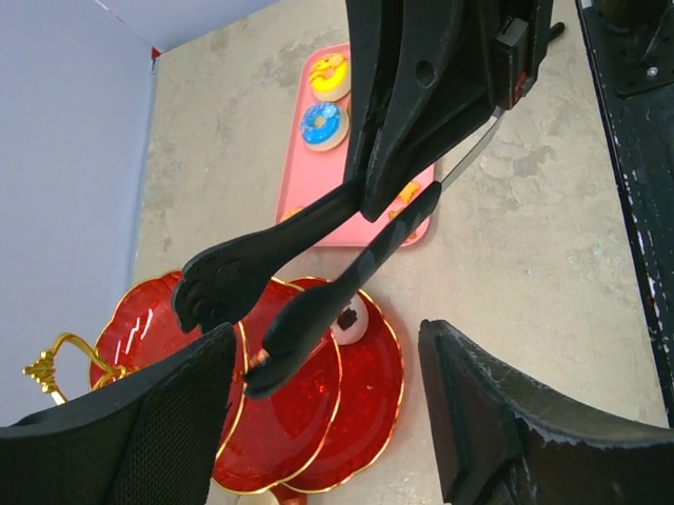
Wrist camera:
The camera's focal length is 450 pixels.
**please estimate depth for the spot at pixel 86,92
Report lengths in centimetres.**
78.4cm

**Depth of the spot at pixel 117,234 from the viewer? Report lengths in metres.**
0.784m

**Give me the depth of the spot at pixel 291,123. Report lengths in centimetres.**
68.2cm

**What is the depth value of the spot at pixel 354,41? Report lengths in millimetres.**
174mm

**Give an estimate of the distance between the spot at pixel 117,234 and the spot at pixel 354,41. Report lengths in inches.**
28.4in

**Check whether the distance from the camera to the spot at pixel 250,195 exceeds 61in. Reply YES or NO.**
NO

